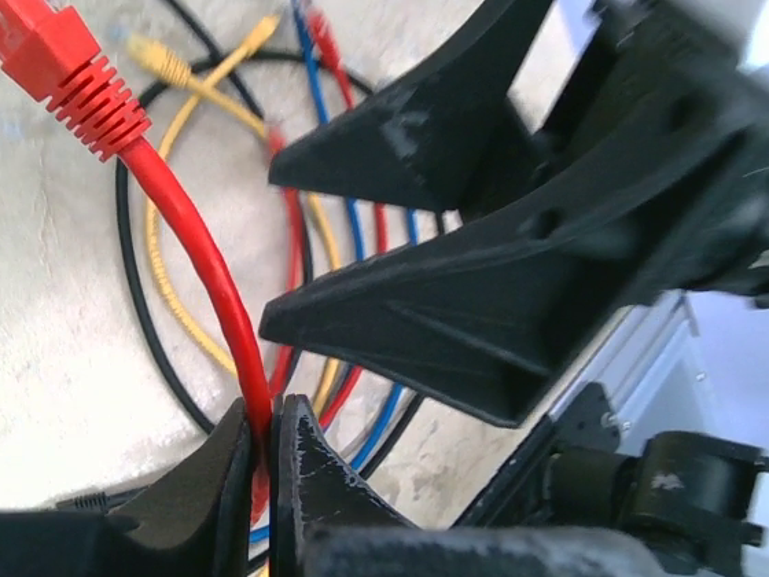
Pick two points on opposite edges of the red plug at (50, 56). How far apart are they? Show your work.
Actual size ≈ 1.4 cm
Opposite edges: (14, 80), (88, 31)
Size in the image = √((88 - 14)² + (80 - 31)²) = 89 px
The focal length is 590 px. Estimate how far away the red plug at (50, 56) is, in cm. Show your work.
Depth = focal length · actual size / size in the image = 590 · 1.4 / 89 = 9.3 cm
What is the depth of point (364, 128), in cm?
21.4
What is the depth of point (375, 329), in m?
0.164
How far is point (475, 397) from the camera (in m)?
0.172
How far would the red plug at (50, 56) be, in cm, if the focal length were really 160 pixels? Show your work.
Depth = focal length · actual size / size in the image = 160 · 1.4 / 89 = 2.5 cm
